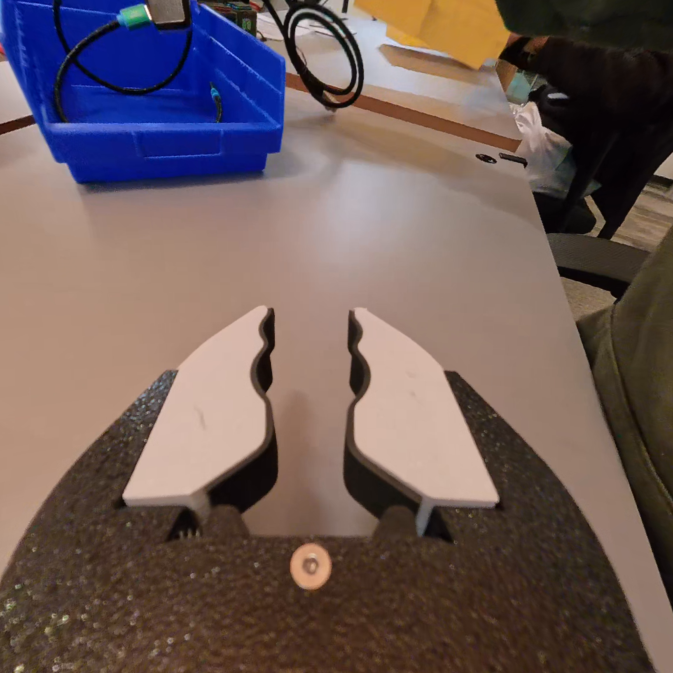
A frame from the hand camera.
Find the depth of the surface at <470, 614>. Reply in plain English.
The z-distance from the camera to the surface at <470, 614> is 46 millimetres.
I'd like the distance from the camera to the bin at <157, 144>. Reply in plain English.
From where the picture was taken, the bin at <157, 144> is about 287 millimetres away.
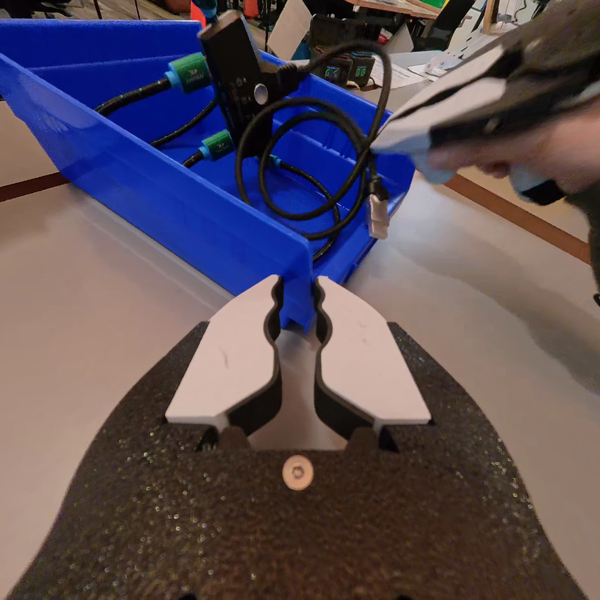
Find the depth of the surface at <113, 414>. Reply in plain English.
The z-distance from the camera to the surface at <113, 414> is 63 millimetres.
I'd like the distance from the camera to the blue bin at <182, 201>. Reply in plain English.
From where the picture was taken, the blue bin at <182, 201> is about 150 millimetres away.
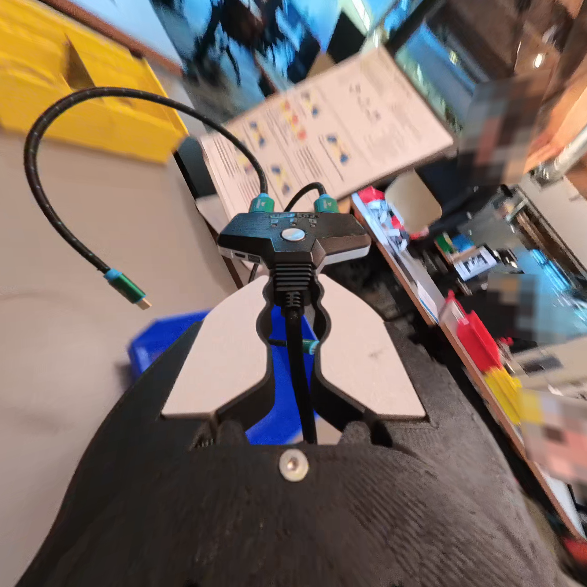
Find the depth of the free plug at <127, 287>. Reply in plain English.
The z-distance from the camera to the free plug at <127, 287> is 194 millimetres.
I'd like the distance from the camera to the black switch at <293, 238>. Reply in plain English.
From where the picture was taken, the black switch at <293, 238> is about 149 millimetres away.
